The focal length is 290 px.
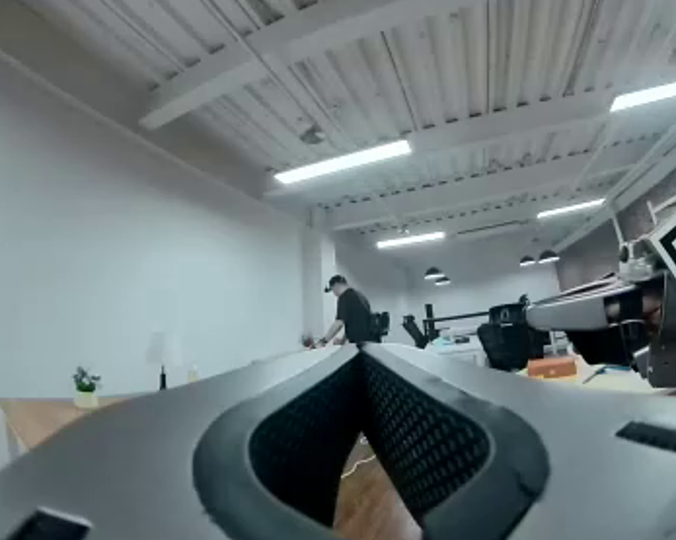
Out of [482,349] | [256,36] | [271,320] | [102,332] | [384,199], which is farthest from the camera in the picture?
[384,199]

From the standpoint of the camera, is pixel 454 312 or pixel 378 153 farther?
pixel 454 312

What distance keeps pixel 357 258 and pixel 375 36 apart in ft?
12.582

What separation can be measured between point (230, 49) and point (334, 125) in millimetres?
1126

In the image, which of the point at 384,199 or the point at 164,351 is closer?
the point at 164,351

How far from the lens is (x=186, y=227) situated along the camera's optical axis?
2362 mm

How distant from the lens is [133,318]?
194.7 centimetres

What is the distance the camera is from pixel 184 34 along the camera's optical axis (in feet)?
4.316

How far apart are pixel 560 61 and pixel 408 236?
3.285 metres

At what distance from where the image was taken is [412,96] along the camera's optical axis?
1.965 metres

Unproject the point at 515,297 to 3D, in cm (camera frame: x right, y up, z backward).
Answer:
(284.0, -56.1, -439.5)

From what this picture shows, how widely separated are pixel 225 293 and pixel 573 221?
17.192ft

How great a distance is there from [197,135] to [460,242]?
13.791 feet

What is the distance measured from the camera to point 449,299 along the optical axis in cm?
479.5

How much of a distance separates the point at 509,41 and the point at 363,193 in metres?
2.684

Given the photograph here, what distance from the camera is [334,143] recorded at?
2.629 metres

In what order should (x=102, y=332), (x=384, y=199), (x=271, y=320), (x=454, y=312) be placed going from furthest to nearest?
(x=454, y=312) → (x=384, y=199) → (x=271, y=320) → (x=102, y=332)

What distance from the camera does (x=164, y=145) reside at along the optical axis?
1.991 meters

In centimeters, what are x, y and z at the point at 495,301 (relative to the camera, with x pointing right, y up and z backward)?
(253.5, -60.3, -450.4)

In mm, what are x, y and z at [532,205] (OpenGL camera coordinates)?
(3062, 877, -3977)

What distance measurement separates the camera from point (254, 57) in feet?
4.181

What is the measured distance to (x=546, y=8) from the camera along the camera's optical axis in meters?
1.065

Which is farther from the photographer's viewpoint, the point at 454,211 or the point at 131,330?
the point at 454,211
